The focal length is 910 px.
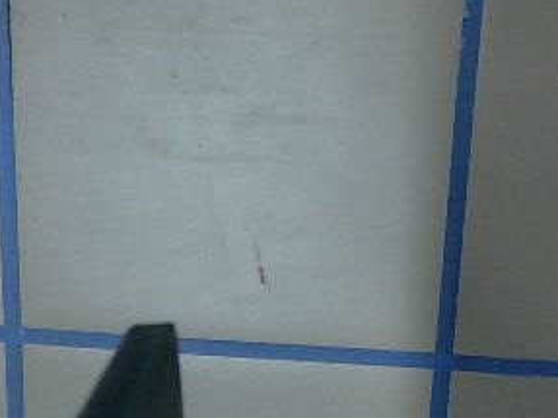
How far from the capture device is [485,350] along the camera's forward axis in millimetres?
499

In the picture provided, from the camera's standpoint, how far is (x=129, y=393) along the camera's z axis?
12.5cm

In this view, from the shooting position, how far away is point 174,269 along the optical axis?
506 millimetres

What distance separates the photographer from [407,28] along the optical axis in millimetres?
447

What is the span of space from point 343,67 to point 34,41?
15.8 centimetres

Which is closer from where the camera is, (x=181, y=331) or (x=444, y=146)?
(x=444, y=146)

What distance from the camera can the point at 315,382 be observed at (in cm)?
51.7

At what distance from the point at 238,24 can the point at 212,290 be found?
5.75 inches

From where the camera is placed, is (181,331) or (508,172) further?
(181,331)

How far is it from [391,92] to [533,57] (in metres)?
0.07

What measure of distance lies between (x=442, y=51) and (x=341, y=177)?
8.5cm

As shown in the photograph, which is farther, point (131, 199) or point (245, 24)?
point (131, 199)

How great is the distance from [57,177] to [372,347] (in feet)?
0.63

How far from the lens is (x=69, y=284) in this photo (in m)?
0.52

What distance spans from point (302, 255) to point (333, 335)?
49 mm

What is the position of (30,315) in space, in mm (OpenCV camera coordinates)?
(-135, 57, 525)

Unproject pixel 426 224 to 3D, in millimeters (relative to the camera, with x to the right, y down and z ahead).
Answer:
(78, 8, 479)

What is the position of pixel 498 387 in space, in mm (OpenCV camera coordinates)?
(122, 99, 505)

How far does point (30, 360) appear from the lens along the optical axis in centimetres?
53.4

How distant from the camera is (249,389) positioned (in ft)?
1.72

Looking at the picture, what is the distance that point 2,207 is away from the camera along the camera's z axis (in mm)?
506
